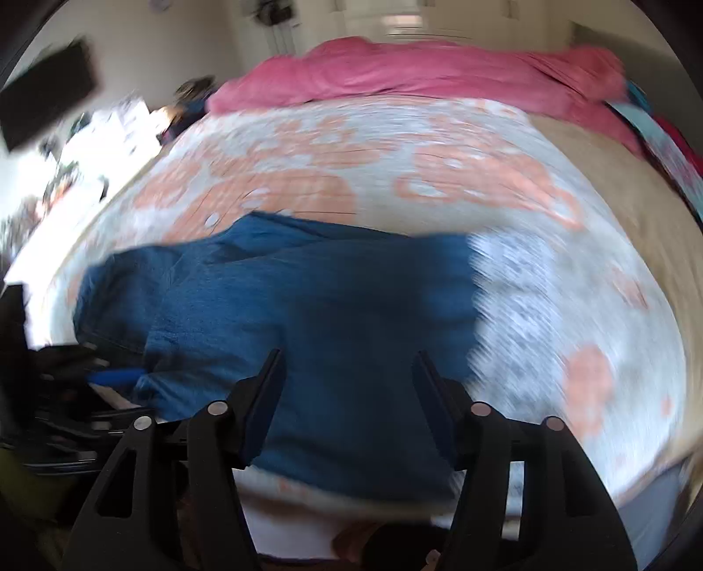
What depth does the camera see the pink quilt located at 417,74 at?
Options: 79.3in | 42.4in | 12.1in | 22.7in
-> 22.7in
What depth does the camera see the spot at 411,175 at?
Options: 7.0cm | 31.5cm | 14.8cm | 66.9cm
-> 31.5cm
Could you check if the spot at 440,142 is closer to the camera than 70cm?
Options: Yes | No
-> Yes
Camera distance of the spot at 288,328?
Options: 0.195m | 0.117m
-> 0.195m
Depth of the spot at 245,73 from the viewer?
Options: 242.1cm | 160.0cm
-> 242.1cm
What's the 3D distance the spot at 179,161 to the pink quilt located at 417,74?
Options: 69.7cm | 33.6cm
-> 69.7cm
